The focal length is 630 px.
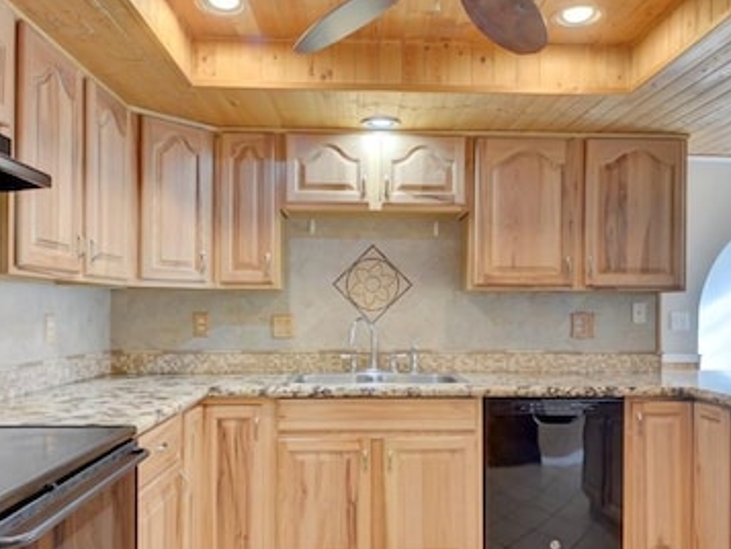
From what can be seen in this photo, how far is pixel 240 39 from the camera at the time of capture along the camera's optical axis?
2509 millimetres

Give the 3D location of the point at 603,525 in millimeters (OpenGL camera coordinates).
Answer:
(1030, -1086, -2704)

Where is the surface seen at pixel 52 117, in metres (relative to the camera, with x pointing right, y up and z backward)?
(-1.01, 0.50, -2.06)

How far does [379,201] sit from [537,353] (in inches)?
46.1

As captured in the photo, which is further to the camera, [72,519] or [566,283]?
[566,283]

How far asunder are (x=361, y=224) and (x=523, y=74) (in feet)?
3.78

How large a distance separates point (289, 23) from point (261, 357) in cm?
165

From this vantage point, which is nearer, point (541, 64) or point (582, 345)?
point (541, 64)

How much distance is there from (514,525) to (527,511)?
0.08 m

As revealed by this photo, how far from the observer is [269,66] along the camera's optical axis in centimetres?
251

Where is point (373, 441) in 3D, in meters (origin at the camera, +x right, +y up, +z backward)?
(0.04, -0.71, -2.66)

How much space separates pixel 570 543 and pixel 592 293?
1275mm

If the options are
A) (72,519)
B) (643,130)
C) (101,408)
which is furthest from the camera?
(643,130)

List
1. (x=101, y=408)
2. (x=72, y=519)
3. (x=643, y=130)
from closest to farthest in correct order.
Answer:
(x=72, y=519), (x=101, y=408), (x=643, y=130)

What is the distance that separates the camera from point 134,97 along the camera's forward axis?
8.60ft

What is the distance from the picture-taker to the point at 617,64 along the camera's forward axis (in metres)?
2.57

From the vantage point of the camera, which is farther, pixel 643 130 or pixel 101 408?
pixel 643 130

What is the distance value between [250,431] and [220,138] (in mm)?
1390

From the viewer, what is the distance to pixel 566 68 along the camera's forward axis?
257 centimetres

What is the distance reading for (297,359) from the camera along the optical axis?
3274mm

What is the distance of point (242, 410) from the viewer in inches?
104

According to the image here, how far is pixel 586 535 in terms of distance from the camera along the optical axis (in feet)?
8.87

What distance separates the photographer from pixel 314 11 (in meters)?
2.31
